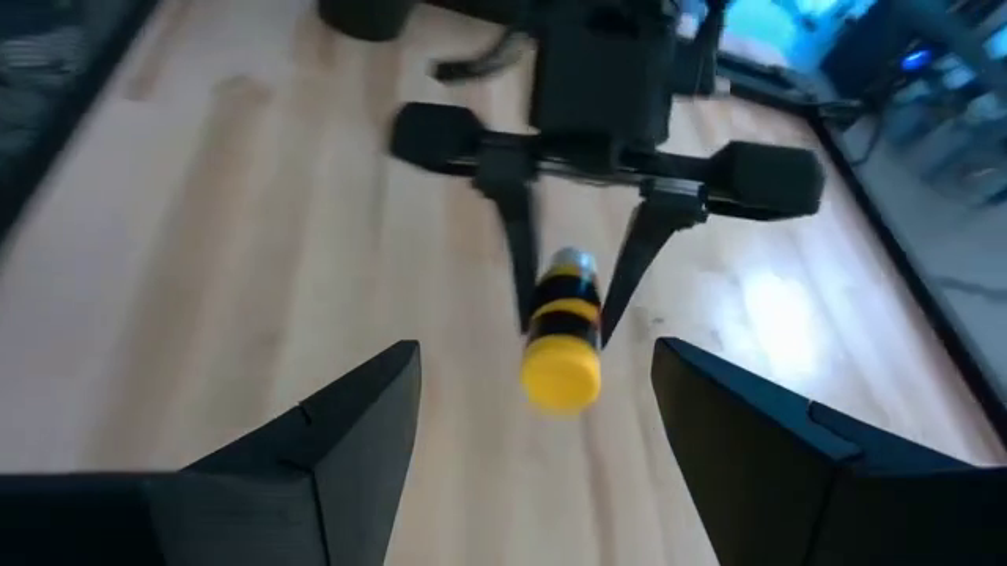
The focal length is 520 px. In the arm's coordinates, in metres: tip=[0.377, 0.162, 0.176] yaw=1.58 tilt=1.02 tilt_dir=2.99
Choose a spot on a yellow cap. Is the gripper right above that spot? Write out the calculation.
Yellow cap: pixel (560, 368)
Where the gripper would land: (427, 534)
Offset right in the image ≈ 0.034 m
Offset up in the image ≈ 0.045 m
Image right, in the arm's axes = (cos(yaw), sin(yaw)) = (cos(1.58), sin(1.58)) = (-0.009, 1.000)
Image up, in the arm's axes = (-sin(yaw), cos(yaw)) = (-1.000, -0.009)
Move = offset right × image right + offset up × image up = 0.034 × (-0.009, 1.000) + 0.045 × (-1.000, -0.009) = (-0.045, 0.034) m
Target = tip + move = (0.377, 0.162) + (-0.045, 0.034) = (0.332, 0.196) m
Length of the move = √((-0.045)² + 0.034²) = 0.056 m
Lined up (within 0.02 m)? 0.056 ≥ 0.02, so no
